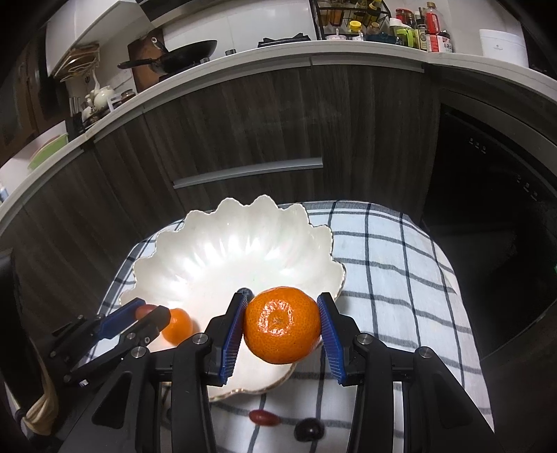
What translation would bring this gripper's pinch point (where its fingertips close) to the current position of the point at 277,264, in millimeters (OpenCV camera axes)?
(-7, -2, 171)

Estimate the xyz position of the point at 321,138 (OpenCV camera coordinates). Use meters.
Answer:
(0.125, -0.318, 0.613)

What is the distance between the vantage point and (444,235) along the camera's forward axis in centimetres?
57.1

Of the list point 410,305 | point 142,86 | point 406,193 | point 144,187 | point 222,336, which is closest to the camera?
point 222,336

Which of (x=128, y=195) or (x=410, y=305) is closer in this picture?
(x=410, y=305)

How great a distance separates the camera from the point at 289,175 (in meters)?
0.716

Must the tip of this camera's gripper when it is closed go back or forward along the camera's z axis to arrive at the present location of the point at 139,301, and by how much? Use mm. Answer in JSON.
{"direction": "forward", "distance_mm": 30}

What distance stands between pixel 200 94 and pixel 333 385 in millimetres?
756

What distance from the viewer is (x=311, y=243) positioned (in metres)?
0.265

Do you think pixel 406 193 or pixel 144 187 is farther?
pixel 144 187

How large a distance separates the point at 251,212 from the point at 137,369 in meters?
0.288

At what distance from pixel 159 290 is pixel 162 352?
0.812ft

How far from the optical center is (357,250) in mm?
300

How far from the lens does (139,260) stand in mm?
268

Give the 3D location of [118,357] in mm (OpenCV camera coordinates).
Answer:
(-94, 68, 83)

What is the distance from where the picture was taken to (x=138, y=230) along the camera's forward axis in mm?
975

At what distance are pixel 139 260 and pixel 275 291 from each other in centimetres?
26.1

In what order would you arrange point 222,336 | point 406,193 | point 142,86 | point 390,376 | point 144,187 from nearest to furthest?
point 390,376, point 222,336, point 406,193, point 144,187, point 142,86

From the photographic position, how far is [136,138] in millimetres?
616

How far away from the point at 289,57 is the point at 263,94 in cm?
14.1

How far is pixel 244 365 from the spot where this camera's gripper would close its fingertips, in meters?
0.128

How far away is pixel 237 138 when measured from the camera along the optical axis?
24.93 inches

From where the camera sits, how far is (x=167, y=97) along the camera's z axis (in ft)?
1.692

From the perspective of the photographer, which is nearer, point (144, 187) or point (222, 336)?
point (222, 336)

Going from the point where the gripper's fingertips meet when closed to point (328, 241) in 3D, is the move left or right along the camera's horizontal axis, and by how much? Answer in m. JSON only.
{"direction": "right", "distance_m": 0.053}

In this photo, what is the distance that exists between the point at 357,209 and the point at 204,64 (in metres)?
0.576

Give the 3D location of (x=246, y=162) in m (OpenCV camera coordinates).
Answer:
(-0.118, -0.265, 0.693)
